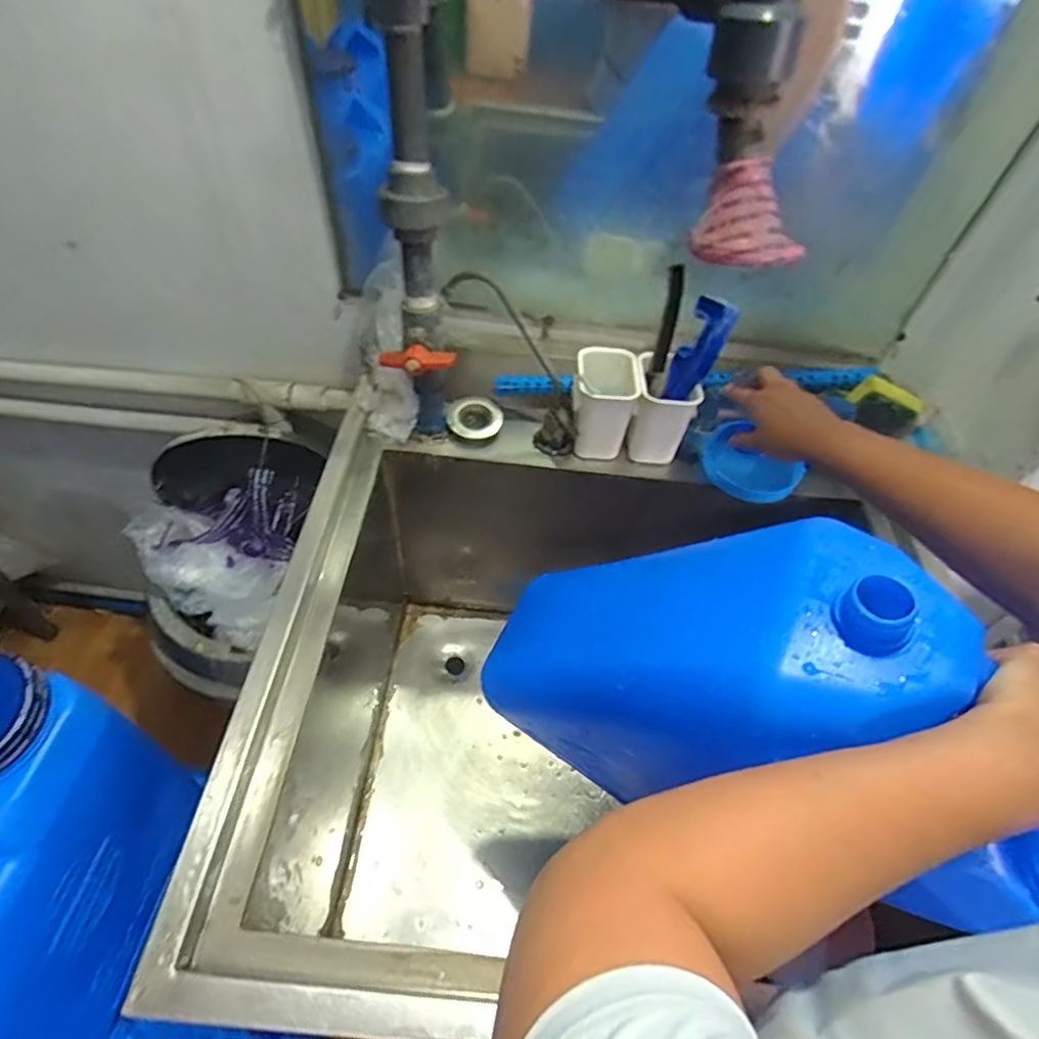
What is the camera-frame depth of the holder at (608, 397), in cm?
77.4
